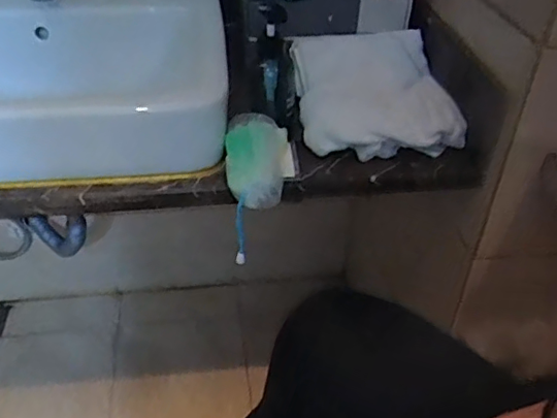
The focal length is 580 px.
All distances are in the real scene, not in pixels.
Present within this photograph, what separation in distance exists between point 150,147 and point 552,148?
0.520 meters

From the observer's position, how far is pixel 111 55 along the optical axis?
2.938 feet

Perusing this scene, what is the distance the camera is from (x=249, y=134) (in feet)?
2.389

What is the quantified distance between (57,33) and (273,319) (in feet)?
2.888

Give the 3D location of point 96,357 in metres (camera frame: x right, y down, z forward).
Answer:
(-0.438, 0.357, 1.375)

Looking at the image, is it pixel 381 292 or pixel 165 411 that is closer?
pixel 165 411

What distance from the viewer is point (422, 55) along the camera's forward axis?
84.1 centimetres

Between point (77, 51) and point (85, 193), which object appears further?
point (77, 51)

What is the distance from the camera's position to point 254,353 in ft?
4.790

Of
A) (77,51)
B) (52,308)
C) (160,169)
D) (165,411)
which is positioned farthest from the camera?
(52,308)

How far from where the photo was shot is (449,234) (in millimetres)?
1271

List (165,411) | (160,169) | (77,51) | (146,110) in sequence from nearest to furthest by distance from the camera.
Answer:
(146,110)
(160,169)
(77,51)
(165,411)

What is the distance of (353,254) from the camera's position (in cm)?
140.5

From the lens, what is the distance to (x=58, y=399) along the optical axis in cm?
120.4

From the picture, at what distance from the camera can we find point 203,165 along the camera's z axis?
72.4 centimetres

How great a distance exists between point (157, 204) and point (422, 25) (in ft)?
1.551

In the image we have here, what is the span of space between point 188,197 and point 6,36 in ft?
1.359

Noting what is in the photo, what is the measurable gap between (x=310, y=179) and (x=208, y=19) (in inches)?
12.98

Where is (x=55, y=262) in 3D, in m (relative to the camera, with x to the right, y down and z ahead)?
(-0.518, 0.125, 1.334)

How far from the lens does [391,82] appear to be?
31.53 inches

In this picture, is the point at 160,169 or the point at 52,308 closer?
the point at 160,169

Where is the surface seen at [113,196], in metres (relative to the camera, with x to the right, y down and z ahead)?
(-0.197, -0.015, 0.691)

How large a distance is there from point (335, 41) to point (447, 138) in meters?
0.240
